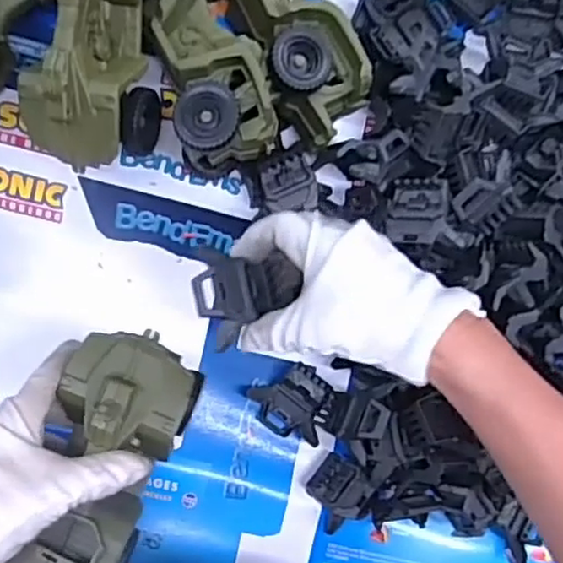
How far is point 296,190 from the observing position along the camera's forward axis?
543mm

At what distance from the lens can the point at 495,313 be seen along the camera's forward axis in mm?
539

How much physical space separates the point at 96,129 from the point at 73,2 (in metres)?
0.074

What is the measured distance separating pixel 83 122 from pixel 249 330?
180 millimetres

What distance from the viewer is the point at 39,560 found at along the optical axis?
1.188ft

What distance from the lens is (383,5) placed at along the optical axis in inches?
23.31

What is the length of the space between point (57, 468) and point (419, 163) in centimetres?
35.9

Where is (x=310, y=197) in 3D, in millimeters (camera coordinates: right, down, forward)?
(18, -60, 546)

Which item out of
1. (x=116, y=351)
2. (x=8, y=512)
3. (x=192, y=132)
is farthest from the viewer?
(x=192, y=132)

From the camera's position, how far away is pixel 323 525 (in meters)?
0.529

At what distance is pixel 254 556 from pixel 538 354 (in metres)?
0.273

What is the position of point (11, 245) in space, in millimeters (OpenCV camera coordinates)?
(-211, -28, 507)

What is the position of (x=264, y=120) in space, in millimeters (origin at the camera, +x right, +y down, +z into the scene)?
(-15, -105, 488)

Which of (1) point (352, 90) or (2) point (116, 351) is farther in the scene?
(1) point (352, 90)

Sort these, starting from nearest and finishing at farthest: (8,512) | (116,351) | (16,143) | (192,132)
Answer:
(8,512)
(116,351)
(192,132)
(16,143)

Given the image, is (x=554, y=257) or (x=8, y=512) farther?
(x=554, y=257)

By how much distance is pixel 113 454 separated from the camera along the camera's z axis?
379 mm

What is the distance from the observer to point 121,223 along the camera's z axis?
530mm

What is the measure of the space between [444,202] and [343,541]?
27.3 cm

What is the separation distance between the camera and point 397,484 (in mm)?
531

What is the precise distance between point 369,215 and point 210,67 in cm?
16.6

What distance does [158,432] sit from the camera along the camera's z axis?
38.8 cm

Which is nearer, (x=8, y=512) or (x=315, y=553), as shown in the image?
(x=8, y=512)
